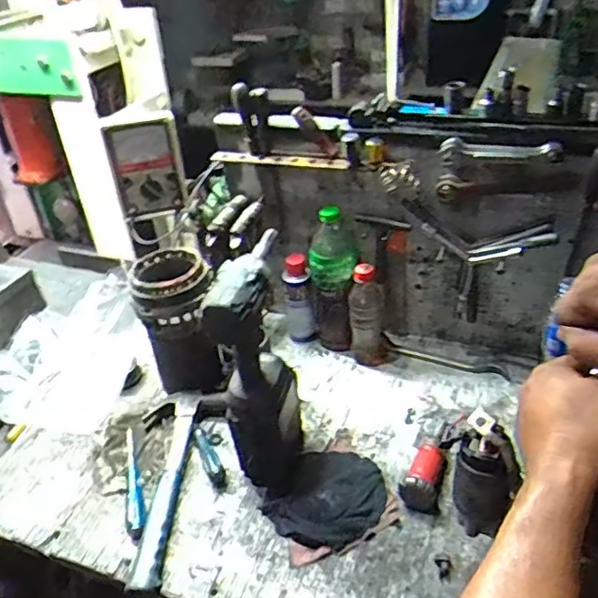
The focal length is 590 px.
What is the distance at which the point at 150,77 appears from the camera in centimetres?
154.9

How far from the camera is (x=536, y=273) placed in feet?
3.056

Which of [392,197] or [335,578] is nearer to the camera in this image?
[335,578]

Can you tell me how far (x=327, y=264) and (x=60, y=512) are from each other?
1.811 feet

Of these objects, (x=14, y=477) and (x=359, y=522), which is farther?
(x=14, y=477)

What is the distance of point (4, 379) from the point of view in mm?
1042

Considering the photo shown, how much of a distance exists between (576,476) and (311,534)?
17.05 inches

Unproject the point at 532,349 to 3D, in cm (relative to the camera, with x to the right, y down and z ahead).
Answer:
(40.1, 8.6, 100.8)

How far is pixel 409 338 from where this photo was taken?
109.1 centimetres

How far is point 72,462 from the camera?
0.924 meters

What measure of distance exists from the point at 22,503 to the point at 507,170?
852 millimetres

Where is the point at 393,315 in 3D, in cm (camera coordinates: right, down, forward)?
(17.5, 3.1, 108.9)

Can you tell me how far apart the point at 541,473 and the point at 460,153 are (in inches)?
20.83

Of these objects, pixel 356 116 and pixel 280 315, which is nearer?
pixel 356 116

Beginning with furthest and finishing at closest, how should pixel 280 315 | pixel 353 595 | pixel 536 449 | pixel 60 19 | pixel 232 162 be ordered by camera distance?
1. pixel 60 19
2. pixel 280 315
3. pixel 232 162
4. pixel 353 595
5. pixel 536 449

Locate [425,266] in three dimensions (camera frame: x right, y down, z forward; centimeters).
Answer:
(21.6, -5.5, 100.7)

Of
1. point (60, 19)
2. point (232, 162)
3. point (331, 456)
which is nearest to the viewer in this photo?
point (331, 456)

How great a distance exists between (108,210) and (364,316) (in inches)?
31.44

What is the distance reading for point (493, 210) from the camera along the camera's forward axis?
0.904 m

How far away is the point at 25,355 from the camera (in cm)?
109.8

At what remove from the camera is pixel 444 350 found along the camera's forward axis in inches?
41.35

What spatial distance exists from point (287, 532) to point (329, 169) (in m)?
0.538

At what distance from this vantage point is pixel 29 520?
0.838 meters
